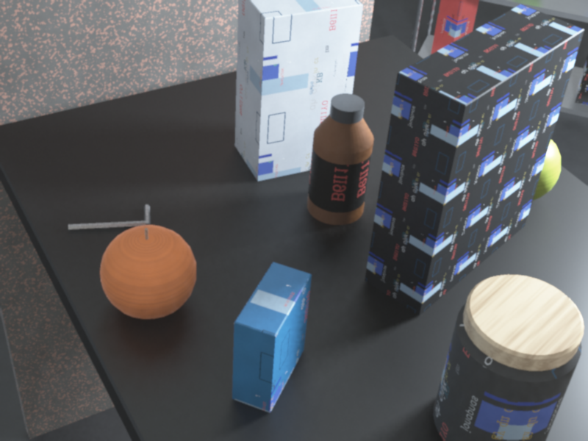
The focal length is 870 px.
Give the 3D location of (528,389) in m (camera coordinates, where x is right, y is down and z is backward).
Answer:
(0.151, 0.109, -0.561)

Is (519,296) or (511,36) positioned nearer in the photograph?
(519,296)

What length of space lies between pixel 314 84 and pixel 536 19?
0.213 meters

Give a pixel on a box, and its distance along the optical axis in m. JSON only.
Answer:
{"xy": [270, 336], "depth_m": 0.597}

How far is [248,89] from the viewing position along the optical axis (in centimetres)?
83.3

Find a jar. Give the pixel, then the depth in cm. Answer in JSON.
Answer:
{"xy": [508, 361], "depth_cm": 55.4}

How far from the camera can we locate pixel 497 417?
0.583 m

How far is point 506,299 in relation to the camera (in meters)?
0.584

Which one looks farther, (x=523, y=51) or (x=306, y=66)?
(x=306, y=66)

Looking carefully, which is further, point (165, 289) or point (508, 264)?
point (508, 264)

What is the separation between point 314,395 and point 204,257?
0.178 meters

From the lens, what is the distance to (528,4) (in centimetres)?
203.0

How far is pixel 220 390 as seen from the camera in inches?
26.07

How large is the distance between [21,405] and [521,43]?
94.0 cm

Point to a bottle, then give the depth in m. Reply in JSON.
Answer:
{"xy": [340, 162], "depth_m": 0.776}

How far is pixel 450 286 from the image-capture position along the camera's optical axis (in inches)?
29.92

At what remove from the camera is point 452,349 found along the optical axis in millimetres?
598

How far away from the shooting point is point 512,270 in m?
0.788

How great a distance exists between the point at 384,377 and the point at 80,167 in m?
0.381

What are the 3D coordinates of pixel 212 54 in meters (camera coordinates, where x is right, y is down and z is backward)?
(-0.101, -0.206, -1.078)
